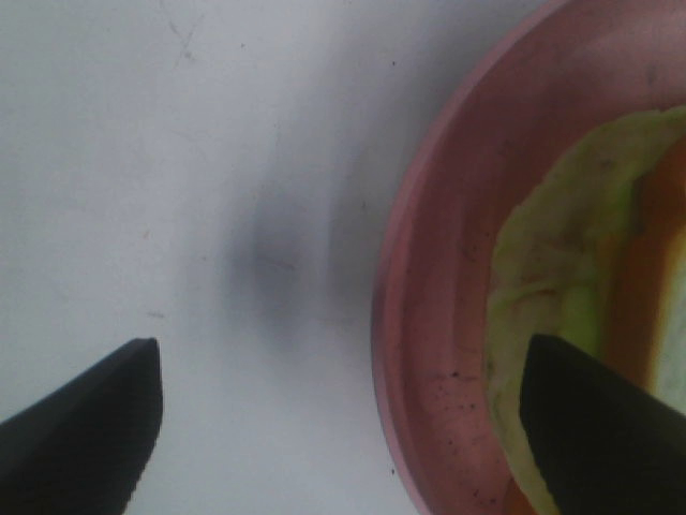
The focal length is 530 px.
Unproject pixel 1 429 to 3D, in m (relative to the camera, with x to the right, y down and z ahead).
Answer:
(-0.051, 0.029, 0.081)

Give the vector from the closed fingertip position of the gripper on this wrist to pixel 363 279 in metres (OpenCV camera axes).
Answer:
(0.007, -0.017, 0.056)

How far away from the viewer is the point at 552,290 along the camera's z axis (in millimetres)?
151

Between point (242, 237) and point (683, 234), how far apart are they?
119 mm

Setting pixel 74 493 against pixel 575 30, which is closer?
pixel 74 493

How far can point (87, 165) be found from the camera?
0.162 meters

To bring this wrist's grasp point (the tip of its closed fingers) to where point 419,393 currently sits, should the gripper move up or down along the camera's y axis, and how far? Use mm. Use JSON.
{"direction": "down", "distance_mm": 20}

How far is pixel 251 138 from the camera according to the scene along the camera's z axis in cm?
16.5

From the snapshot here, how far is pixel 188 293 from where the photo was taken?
0.172 meters

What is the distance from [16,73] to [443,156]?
0.128 meters

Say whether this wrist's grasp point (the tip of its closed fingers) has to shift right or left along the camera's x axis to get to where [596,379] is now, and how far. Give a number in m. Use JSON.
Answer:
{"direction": "right", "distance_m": 0.045}

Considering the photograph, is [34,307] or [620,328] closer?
[620,328]

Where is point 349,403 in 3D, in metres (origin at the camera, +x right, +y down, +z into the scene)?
(0.003, 0.057, 0.183)

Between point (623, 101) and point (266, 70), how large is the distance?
11.0 cm

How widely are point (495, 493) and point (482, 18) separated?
15.6 cm

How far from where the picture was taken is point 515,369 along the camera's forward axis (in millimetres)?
158

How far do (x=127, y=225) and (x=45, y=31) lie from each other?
0.196 feet

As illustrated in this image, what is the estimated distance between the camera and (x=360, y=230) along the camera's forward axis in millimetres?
173

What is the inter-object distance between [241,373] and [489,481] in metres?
0.092

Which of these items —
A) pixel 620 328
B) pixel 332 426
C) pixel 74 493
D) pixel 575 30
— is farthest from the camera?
pixel 332 426

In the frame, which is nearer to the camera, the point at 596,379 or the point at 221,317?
the point at 596,379

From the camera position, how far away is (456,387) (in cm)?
17.9

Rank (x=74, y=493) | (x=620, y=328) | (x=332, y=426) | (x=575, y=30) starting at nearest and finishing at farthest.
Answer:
(x=74, y=493) < (x=620, y=328) < (x=575, y=30) < (x=332, y=426)

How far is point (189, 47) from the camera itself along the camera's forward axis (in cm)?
15.9

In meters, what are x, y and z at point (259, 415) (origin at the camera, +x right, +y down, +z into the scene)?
(-0.028, 0.060, 0.181)

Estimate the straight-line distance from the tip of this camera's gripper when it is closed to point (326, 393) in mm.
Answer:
65

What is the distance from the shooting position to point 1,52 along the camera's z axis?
0.155 m
